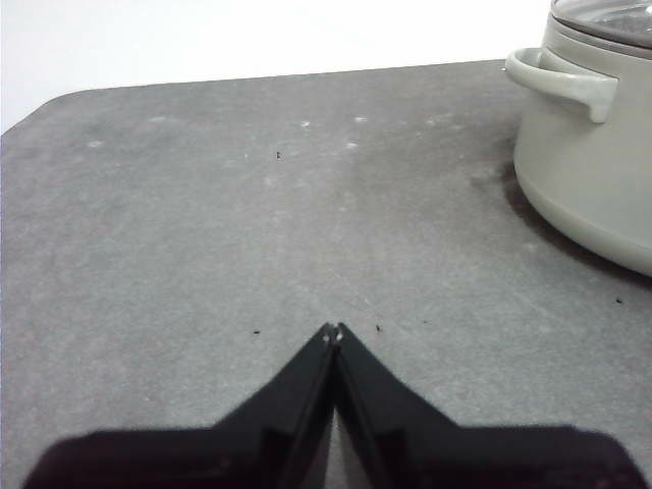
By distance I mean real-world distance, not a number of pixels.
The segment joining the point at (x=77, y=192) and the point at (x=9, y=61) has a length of four hundred eleven millimetres.
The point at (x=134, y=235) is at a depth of three hundred seventy-one millimetres.
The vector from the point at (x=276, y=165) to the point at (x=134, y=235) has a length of one hundred fifty-four millimetres.
